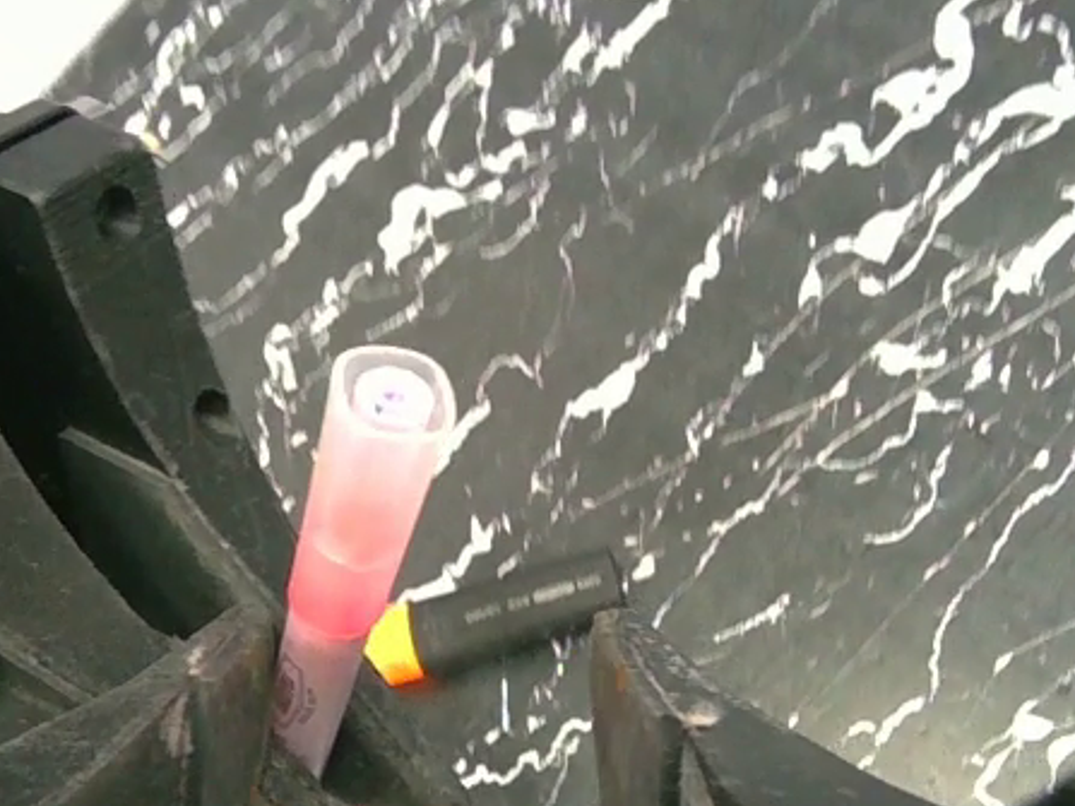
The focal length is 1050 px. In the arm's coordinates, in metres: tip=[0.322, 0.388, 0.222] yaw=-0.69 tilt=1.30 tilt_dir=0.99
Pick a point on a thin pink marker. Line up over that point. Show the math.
Thin pink marker: pixel (385, 429)
Spot straight below the gripper: (427, 629)
Gap right in the picture: about 0.012 m (measured parallel to the ground, though from here the point appears left of the landing spot)
Gap up in the picture: about 0.010 m
Picture right, in the arm's axes = (cos(yaw), sin(yaw)) = (cos(-0.69), sin(-0.69)) = (0.771, -0.637)
Picture up, in the arm's axes = (-sin(yaw), cos(yaw)) = (0.637, 0.771)
Move = gap right * picture right + gap up * picture up = 0.012 * (0.771, -0.637) + 0.010 * (0.637, 0.771) = (0.016, 0.000) m
Target = tip + move = (0.322, 0.388) + (0.016, 0.000) = (0.338, 0.388) m
Length of the move = sqrt(0.016^2 + 0.000^2) = 0.016 m
Lined up before moving (within 0.02 m)? 0.016 < 0.02, so yes
